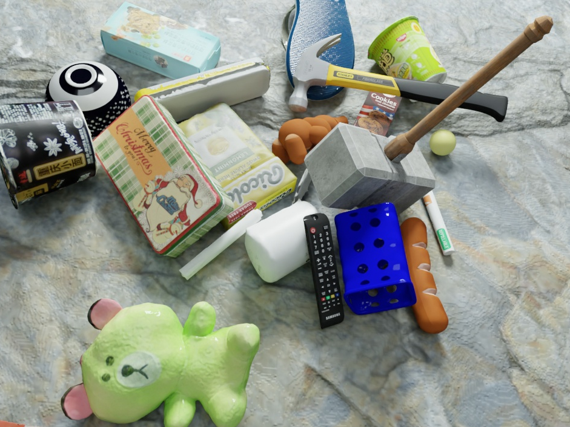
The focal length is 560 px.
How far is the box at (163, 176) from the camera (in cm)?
74.0
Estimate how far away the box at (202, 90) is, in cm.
83.3
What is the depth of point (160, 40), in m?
0.853
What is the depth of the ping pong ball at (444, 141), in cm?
85.7
